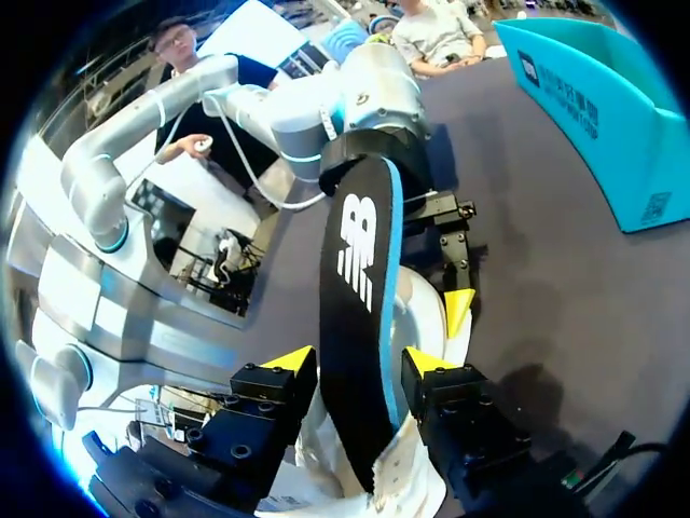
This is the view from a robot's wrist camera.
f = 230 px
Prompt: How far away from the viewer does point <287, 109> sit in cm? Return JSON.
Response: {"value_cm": 22.9}

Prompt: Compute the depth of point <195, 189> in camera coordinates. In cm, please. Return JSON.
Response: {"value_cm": 223.2}

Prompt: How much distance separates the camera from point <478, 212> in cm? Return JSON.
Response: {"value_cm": 22.6}

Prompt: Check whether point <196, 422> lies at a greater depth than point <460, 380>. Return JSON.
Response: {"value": true}

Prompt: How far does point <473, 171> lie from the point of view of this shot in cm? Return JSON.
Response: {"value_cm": 25.1}

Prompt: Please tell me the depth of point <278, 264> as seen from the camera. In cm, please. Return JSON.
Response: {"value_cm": 45.3}

